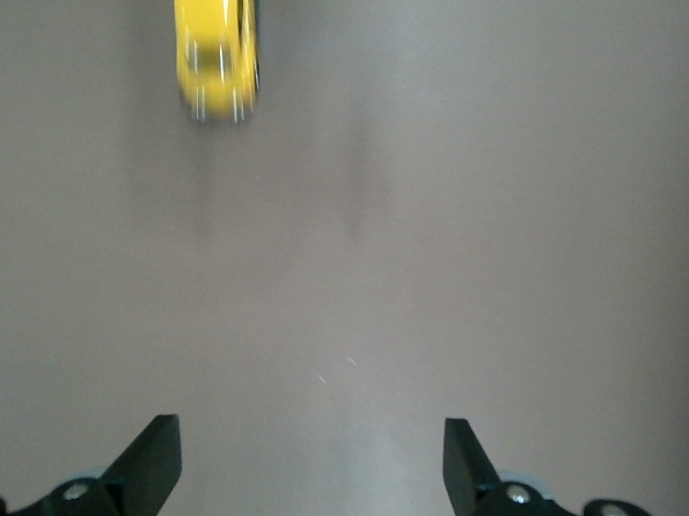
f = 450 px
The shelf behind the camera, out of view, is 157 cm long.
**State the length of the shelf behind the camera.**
157 cm

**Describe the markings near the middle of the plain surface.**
Two tiny pale flecks

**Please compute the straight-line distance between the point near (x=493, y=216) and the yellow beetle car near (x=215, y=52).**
Best guess: 19.2 cm.

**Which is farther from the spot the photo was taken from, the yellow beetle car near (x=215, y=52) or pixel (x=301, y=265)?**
Pixel (x=301, y=265), by depth.

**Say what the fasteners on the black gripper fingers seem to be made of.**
They seem to be made of shiny metal.

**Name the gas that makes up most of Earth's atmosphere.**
Nitrogen

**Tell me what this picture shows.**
A small yellow toy car sits at the top of a plain greyish surface, with two black gripper fingers at the bottom.

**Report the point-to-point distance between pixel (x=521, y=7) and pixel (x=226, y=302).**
Roughly 26.1 cm in a straight line.

